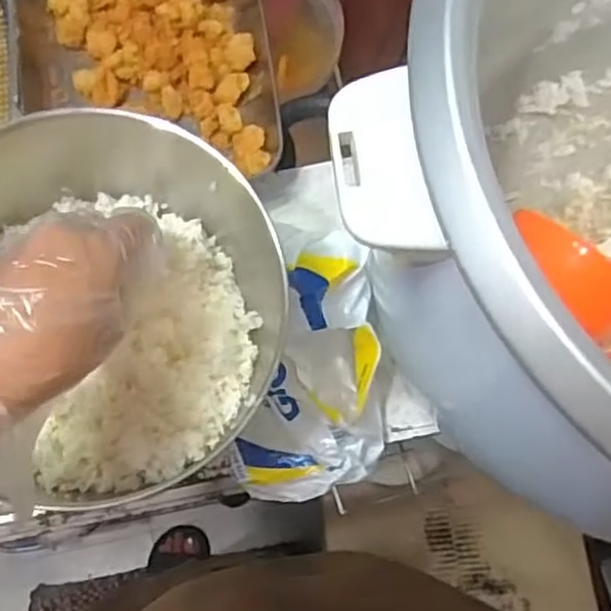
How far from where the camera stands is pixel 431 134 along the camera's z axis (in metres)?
0.313

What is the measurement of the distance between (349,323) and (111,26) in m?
0.326

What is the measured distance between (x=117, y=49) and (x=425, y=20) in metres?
0.342

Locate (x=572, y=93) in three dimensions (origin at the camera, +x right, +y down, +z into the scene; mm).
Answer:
(171, -137, 510)

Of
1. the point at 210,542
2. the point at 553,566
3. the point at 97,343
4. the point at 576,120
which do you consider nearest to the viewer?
the point at 97,343

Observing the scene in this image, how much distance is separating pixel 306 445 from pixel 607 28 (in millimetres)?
355

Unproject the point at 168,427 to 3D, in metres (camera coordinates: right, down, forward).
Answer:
(-0.088, 0.079, 0.433)

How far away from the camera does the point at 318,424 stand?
0.479m

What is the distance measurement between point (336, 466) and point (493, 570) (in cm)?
52.7

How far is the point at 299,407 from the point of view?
478 millimetres

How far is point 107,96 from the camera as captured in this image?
57.3 cm

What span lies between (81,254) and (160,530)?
1.059 metres

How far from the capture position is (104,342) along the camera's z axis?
307 millimetres

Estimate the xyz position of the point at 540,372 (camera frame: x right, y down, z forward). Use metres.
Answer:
(0.090, 0.028, 0.291)

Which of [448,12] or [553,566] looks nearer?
[448,12]

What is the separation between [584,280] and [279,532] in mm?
959

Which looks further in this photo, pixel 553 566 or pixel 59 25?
pixel 553 566

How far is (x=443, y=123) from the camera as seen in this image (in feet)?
1.018

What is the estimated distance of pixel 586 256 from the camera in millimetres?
396

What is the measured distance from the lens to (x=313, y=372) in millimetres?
532

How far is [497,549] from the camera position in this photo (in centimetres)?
90.6

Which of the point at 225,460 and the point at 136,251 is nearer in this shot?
the point at 136,251

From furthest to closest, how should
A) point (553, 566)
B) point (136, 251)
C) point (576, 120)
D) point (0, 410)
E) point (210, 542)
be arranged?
1. point (210, 542)
2. point (553, 566)
3. point (576, 120)
4. point (136, 251)
5. point (0, 410)
